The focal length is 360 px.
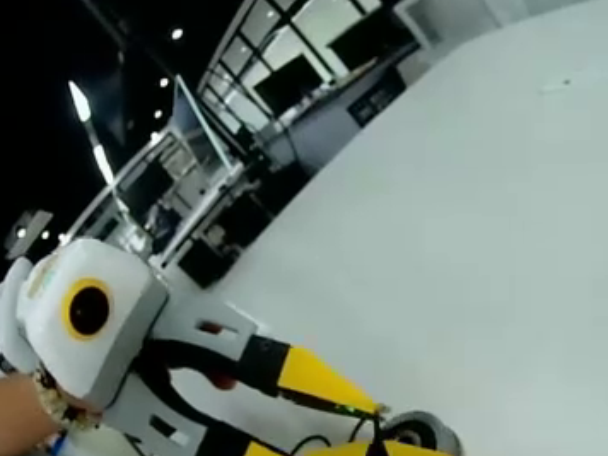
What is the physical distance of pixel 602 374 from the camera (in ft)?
0.337

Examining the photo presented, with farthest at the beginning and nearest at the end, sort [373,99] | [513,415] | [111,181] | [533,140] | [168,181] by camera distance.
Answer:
[111,181]
[168,181]
[373,99]
[533,140]
[513,415]

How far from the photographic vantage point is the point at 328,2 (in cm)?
331.9

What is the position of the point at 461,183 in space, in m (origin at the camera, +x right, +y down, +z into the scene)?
(0.143, -0.043, 0.307)

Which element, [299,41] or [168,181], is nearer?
[168,181]

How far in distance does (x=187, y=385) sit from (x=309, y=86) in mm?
2678

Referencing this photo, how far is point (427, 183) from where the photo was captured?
0.354 metres

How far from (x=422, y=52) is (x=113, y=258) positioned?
2.261m

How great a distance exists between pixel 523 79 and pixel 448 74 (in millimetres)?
333

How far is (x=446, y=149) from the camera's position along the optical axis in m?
0.392

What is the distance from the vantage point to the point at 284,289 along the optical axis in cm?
40.5

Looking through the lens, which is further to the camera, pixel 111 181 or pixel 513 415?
pixel 111 181

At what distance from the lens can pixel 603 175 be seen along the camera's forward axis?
0.182m

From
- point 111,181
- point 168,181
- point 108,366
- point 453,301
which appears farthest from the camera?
point 111,181

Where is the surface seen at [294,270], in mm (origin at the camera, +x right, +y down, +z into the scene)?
(-11, 50, 424)

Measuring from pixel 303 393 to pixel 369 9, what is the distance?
3789mm

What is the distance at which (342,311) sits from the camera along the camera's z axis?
0.286m

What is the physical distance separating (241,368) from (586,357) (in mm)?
157

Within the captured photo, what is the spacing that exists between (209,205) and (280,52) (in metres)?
4.168

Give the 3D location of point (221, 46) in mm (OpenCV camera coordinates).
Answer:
(-1250, -2514, 4522)

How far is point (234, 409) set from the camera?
28.8 centimetres

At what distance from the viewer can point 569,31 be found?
453 millimetres
